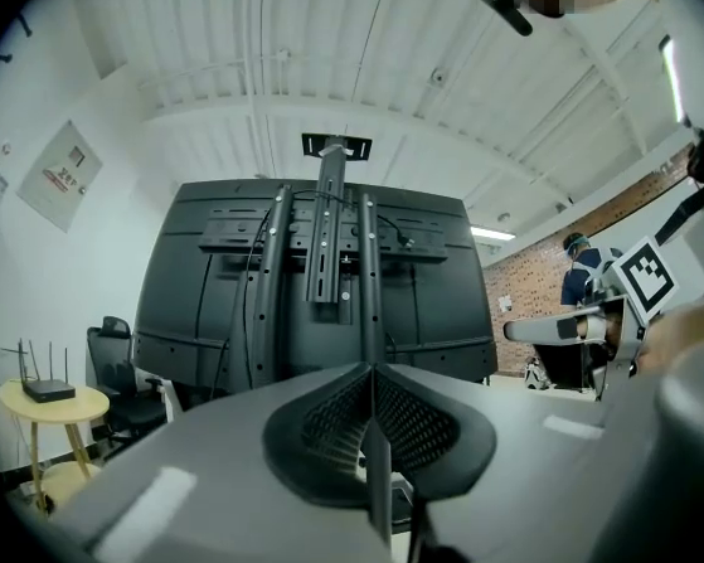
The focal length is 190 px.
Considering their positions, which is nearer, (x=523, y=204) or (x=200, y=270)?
(x=200, y=270)

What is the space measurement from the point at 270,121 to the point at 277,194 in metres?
1.639

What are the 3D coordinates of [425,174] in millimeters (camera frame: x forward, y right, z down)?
(1939, 845, -1265)

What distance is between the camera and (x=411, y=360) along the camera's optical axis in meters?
0.447

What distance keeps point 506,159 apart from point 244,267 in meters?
2.563

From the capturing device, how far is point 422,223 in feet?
1.622

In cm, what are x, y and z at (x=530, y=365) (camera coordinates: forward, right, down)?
(210.7, 274.1, 137.5)

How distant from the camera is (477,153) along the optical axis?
1402 millimetres

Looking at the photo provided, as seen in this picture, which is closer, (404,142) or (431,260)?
(431,260)

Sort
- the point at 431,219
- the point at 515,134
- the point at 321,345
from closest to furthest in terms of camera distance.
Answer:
the point at 321,345 → the point at 431,219 → the point at 515,134

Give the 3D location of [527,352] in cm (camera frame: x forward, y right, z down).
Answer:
(261.7, 322.8, 138.3)

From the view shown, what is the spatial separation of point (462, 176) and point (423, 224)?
83.57 inches

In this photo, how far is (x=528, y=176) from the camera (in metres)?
1.510

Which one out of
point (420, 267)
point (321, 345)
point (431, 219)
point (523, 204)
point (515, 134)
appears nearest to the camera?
point (321, 345)

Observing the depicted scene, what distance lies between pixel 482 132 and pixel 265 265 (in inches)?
87.96

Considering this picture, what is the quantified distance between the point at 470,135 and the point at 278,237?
211.8cm

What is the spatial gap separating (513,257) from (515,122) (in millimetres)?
2784

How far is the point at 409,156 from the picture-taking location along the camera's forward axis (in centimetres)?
172.1

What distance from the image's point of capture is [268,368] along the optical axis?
317 millimetres

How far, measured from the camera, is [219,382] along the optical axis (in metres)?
0.388

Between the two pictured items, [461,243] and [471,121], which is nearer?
[461,243]

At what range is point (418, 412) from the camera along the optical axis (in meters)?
0.066

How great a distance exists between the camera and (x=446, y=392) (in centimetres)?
6.3
